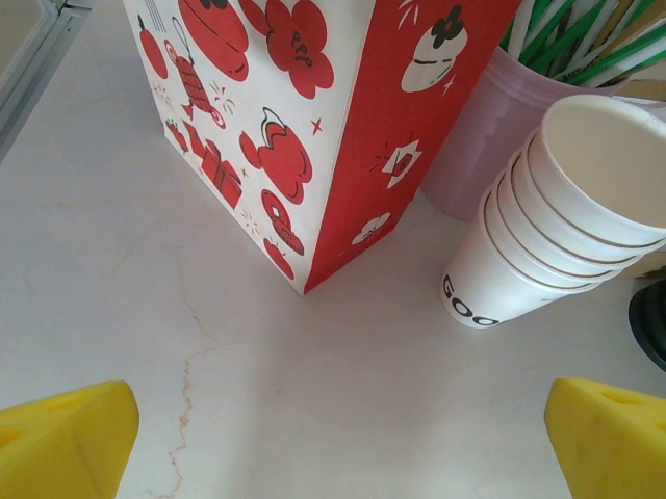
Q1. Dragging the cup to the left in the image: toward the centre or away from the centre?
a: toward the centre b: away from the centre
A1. a: toward the centre

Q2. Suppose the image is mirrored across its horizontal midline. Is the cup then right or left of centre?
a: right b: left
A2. a: right

